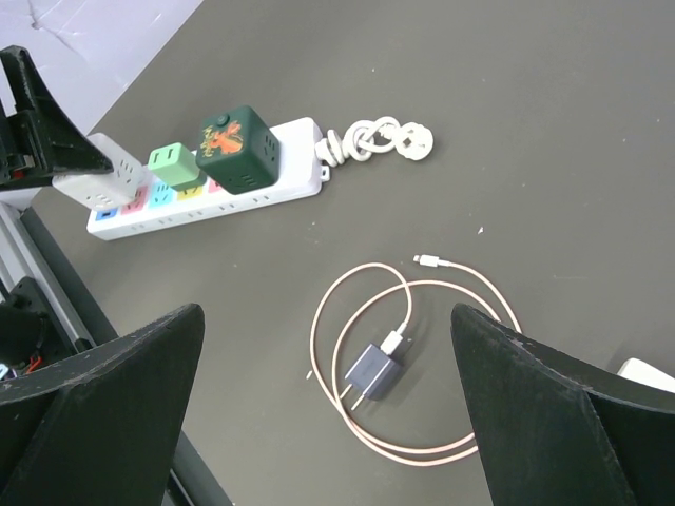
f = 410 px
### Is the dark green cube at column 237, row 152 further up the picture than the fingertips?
Yes.

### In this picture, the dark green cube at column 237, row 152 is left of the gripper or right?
Left.

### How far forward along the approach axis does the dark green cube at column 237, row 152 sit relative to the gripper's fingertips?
Around 9 inches.

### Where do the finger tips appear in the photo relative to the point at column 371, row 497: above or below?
Above.

